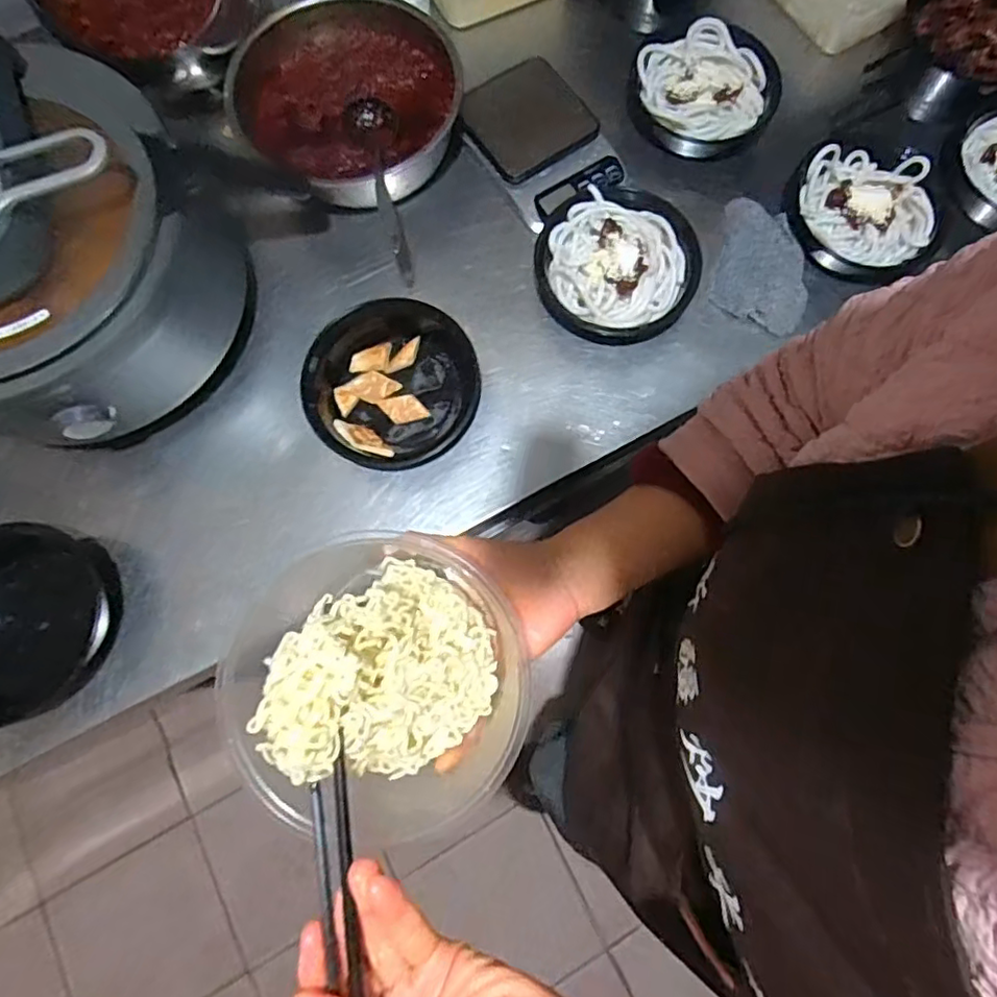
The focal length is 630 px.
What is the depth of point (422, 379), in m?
0.610
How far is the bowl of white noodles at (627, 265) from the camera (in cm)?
67.5
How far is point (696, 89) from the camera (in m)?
0.718
